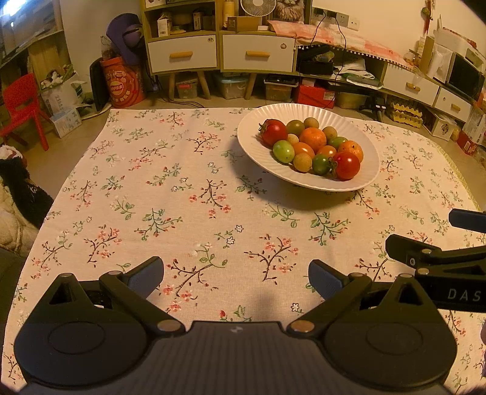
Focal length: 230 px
Operator: Which object, the white ribbed round bowl located at (284, 111) or the red tomato located at (272, 131), has more distance to the camera?
Robot: the white ribbed round bowl
Operator: Measure the width of the small yellow fruit located at (302, 161) from the image. Use inches.
Robot: 1.0 inches
